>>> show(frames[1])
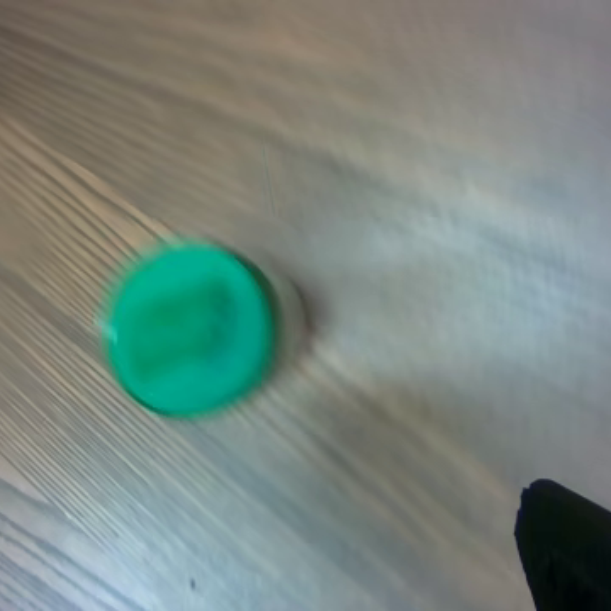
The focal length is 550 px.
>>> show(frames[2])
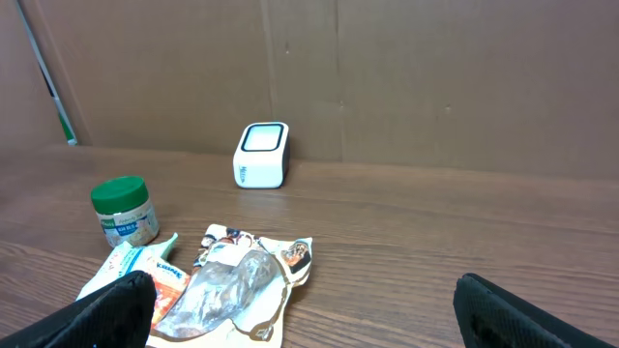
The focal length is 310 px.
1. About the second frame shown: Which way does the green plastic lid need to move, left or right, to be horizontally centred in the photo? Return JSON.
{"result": "right"}
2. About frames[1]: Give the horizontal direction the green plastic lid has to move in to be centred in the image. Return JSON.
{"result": "right"}
